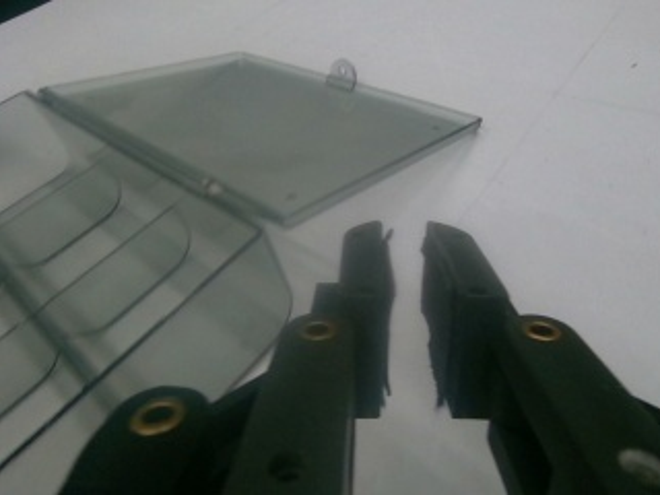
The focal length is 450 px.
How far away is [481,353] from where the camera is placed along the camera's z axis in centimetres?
7.4

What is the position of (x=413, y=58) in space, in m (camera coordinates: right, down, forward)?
(0.051, -0.113, 0.265)

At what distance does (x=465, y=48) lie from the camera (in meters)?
0.262

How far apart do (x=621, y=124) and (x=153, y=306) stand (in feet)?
0.711

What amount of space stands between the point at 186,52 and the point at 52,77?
0.338ft

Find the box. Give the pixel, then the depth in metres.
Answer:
[64, 279], 0.202 metres

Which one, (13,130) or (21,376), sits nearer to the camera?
(21,376)

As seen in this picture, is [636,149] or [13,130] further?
[13,130]

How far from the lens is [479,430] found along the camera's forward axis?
0.125m

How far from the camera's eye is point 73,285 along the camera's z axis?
198 mm

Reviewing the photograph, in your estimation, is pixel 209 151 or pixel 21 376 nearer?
pixel 21 376

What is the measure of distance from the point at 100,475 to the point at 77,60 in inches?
15.20

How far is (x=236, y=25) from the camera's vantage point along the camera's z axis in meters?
0.346

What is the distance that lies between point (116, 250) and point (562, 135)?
0.207 metres

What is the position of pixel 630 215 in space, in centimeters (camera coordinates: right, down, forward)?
(11.4, -1.2, 16.0)

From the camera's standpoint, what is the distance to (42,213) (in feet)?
0.775

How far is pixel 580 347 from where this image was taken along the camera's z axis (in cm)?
6.3

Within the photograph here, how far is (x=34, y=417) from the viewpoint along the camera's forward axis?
0.525 ft
